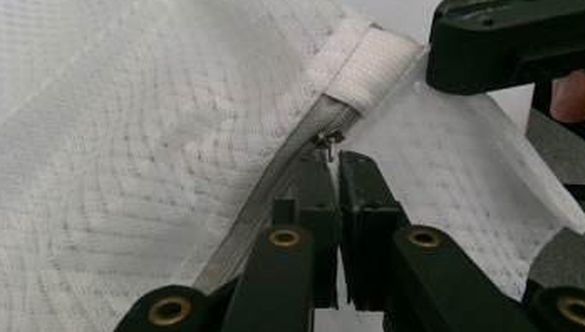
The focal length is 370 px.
The z-distance from the camera to the spot at (119, 210) is 14.2 cm.
Seen from the camera, of the spot at (62, 326) and the spot at (22, 34) the further one is the spot at (22, 34).
Of the spot at (114, 265) and the spot at (103, 143), the more distant from the viewpoint is the spot at (103, 143).
